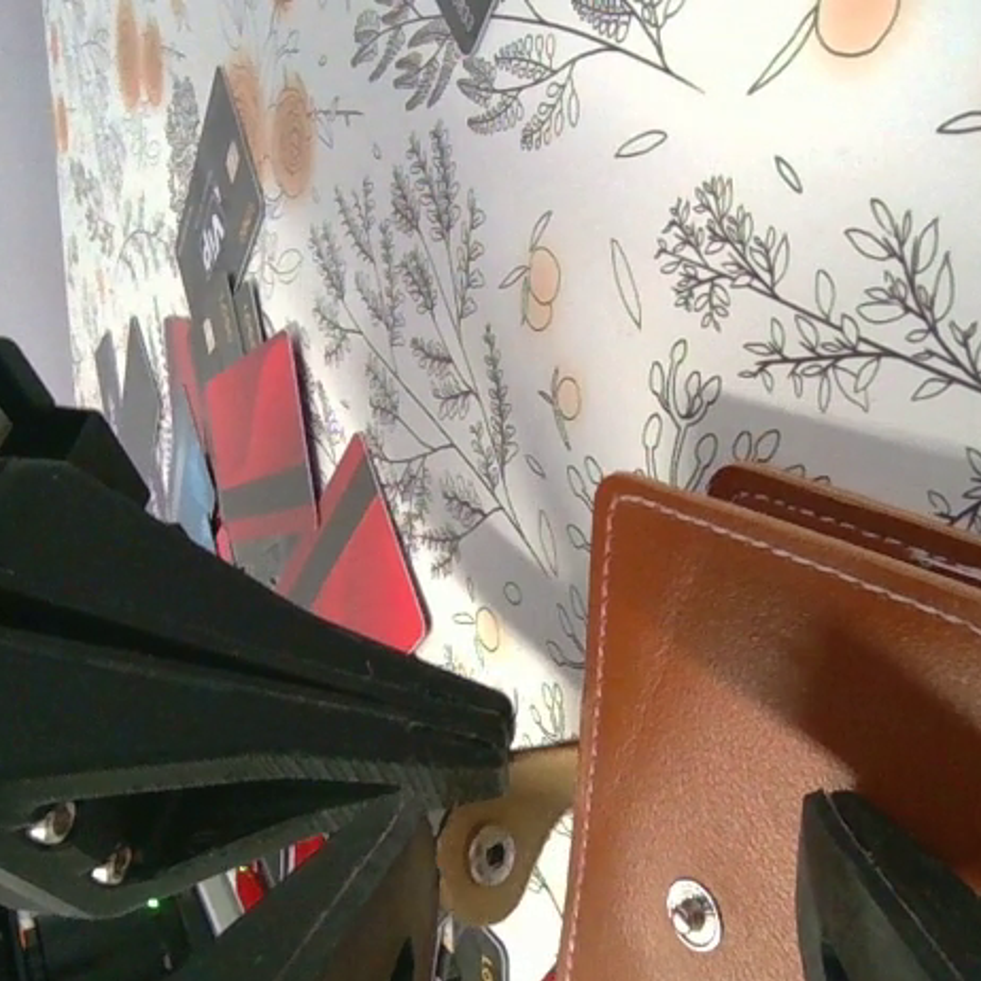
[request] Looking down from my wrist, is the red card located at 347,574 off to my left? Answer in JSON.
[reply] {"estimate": true}
